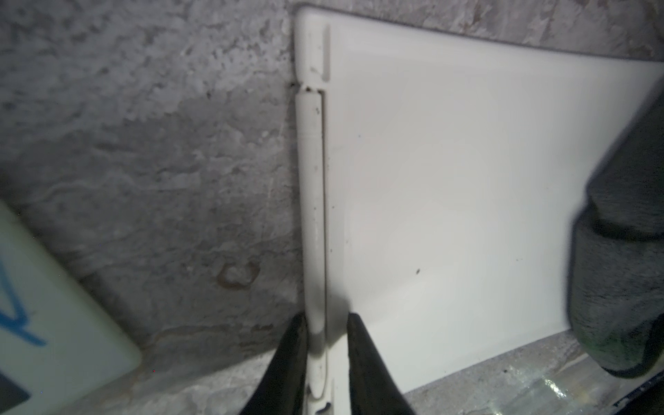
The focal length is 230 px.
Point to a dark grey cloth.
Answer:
[618,286]

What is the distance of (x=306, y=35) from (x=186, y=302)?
0.084 meters

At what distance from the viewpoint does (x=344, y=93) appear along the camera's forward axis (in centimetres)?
7.0

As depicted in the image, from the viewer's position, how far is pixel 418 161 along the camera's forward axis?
3.31 inches

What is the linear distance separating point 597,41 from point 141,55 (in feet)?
0.527

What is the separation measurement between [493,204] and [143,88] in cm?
12.7

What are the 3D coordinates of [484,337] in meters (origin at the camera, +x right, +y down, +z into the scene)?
(0.085, 0.070, 0.126)

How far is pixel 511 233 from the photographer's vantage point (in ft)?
0.355

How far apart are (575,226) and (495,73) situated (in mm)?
95

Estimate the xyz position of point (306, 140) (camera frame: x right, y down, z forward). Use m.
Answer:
(-0.007, -0.016, 0.069)

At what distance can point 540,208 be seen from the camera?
0.109 metres

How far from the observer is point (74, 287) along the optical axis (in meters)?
0.063

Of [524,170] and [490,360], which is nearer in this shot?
[524,170]

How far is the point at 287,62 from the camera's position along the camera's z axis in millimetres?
65

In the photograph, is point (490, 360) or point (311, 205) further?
point (490, 360)

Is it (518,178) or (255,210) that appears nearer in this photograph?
(255,210)

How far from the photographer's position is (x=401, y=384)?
116 mm

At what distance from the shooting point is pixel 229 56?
0.200 ft
